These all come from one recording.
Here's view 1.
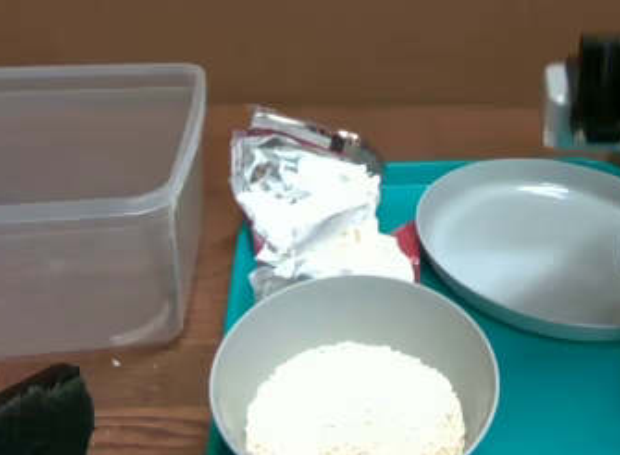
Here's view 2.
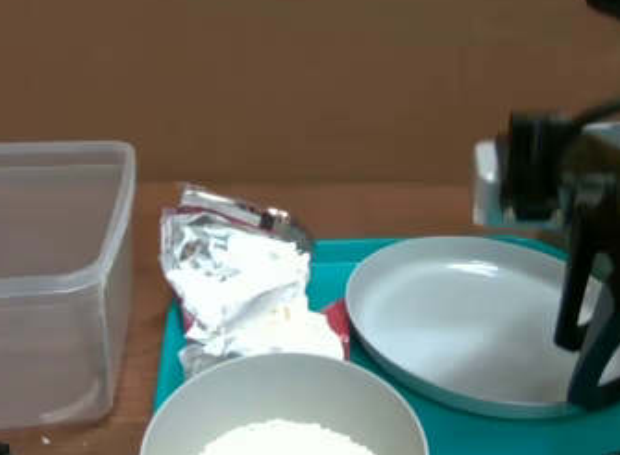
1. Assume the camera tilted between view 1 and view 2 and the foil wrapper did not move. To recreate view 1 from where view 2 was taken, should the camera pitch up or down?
down
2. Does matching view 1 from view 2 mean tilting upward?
no
